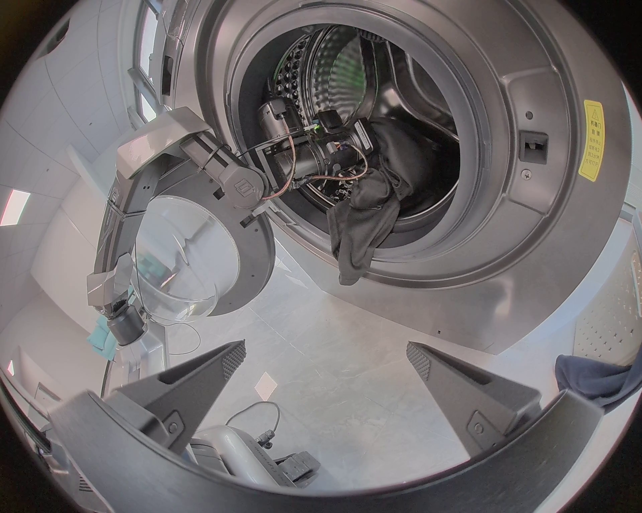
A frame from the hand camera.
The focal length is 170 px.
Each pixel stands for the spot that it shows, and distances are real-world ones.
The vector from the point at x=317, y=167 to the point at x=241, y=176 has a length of 10 cm.
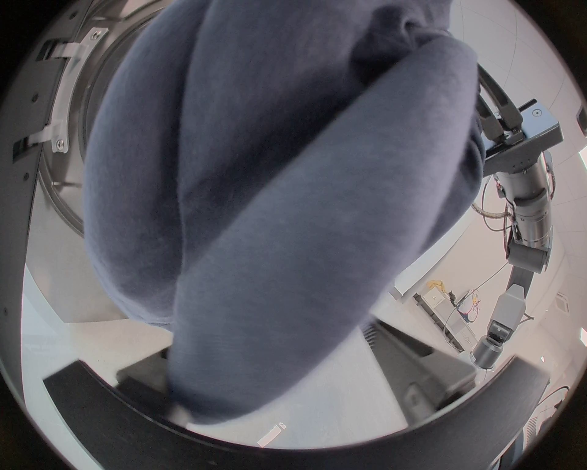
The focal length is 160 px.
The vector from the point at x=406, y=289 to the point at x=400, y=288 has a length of 7 cm.
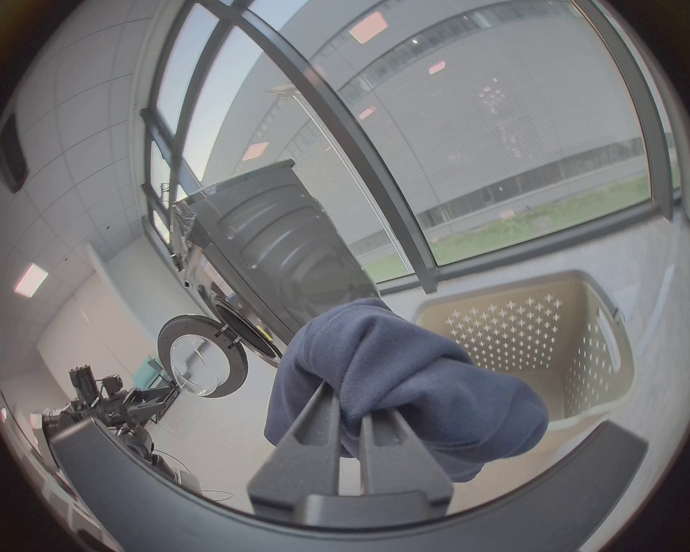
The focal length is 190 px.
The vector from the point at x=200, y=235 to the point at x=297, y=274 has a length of 25 cm.
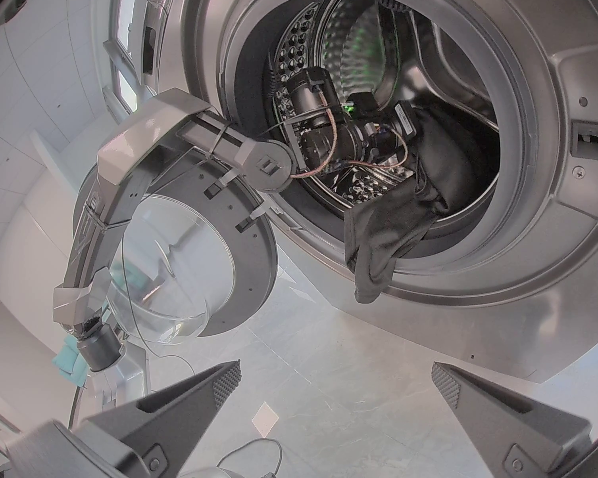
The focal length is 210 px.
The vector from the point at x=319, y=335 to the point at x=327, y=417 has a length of 25 cm.
